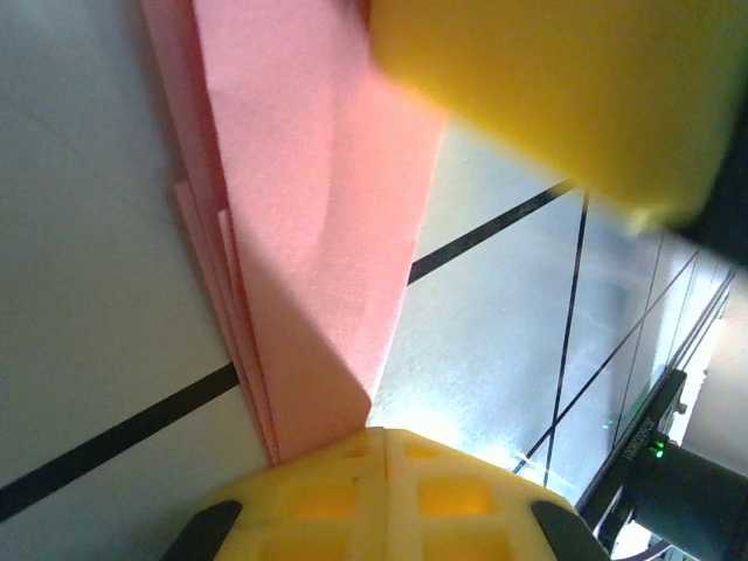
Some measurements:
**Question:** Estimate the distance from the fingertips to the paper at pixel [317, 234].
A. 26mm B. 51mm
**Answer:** B.

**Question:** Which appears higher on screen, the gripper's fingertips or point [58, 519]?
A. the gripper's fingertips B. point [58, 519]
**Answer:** A.

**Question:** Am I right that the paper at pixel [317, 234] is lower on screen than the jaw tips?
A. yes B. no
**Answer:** B.

